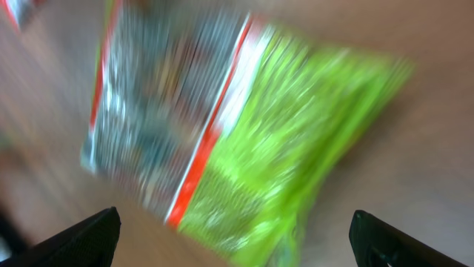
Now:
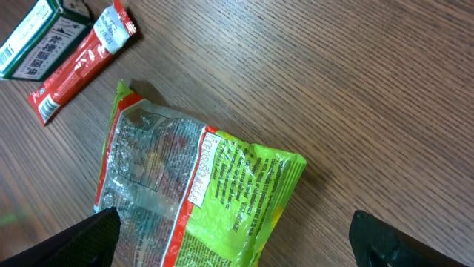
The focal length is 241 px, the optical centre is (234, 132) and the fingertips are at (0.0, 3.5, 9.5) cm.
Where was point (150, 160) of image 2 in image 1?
[164, 75]
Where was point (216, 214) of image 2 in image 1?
[251, 143]
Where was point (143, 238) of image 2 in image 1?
[153, 170]
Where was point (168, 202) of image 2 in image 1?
[186, 128]
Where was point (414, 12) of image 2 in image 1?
out of view
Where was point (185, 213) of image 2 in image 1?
[207, 145]
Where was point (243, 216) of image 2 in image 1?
[289, 147]
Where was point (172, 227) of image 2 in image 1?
[189, 159]
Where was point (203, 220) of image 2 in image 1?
[231, 151]
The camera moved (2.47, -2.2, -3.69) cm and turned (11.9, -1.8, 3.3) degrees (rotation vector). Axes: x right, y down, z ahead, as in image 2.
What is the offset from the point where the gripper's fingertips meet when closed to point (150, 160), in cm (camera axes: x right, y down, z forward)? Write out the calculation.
In image 1: (164, 75)
Lens distortion: small
Without the rotation = (164, 75) rotated by (-11.9, 1.8, -3.3) degrees = (172, 130)
Parallax in y = 130 - 160 = -30 px
Pixels from centre = 130 - 132 = -2 px
Depth = (focal length · move down - pixels from centre · move ahead) / parallax = (241 · (-2.2) - (-2) · (-3.69)) / (-30) = (-530.2 - 7.38) / (-30) = -537.58 / (-30) = 17.9 cm
Right of the camera = (x - centre x) · depth / focal length = (150 - 234) · 17.9 / 241 = -6.2 cm
Down from the camera = (y - centre y) · depth / focal length = (160 - 132) · 17.9 / 241 = 2.1 cm
From the fingertips = (right, down, depth) - fingertips = (-6.2, 2.1, 17.9) - (0.0, 3.5, 9.5) = (-6.2, -1.4, 8.4) cm
Between the fingers? no
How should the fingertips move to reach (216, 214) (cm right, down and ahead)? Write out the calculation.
In image 1: (251, 143)
Lens distortion: small
Without the rotation = (251, 143) rotated by (-11.9, 1.8, -3.3) degrees = (261, 193)
Parallax in x = 261 - 216 = 45 px
Pixels from centre = 261 - 234 = 27 px
Depth = (focal length · move right - pixels from centre · move ahead) / parallax = (241 · 2.47 - 27 · (-3.69)) / 45 = (595.27 - (-99.63)) / 45 = 694.9 / 45 = 15.4 cm
Right of the camera = (x - centre x) · depth / focal length = (216 - 234) · 15.4 / 241 = -1.2 cm
Down from the camera = (y - centre y) · depth / focal length = (214 - 132) · 15.4 / 241 = 5.2 cm
From the fingertips = (right, down, depth) - fingertips = (-1.2, 5.2, 15.4) - (0.0, 3.5, 9.5) = (-1.2, 1.7, 5.9) cm
Between the fingers? no
